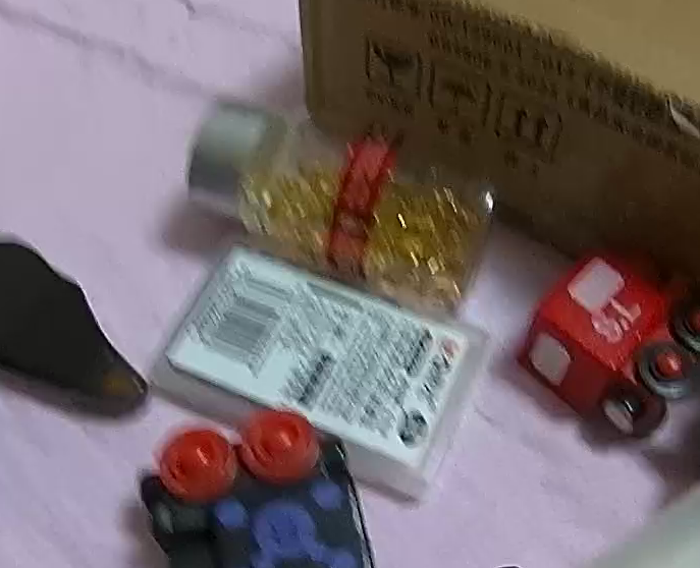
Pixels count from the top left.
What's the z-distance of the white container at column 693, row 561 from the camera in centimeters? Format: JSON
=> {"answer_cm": 15.7}
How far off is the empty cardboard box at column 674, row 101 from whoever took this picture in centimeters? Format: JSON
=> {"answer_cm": 18.7}
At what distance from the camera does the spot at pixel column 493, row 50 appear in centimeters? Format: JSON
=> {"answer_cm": 21.2}
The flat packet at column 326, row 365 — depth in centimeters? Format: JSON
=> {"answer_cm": 21.3}
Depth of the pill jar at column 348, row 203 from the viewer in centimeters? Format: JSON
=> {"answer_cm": 21.3}
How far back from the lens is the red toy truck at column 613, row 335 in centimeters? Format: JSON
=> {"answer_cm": 20.4}
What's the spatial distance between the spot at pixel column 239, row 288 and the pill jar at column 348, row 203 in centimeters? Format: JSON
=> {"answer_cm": 4.3}
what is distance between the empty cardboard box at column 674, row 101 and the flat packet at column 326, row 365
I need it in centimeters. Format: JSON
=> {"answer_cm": 12.2}
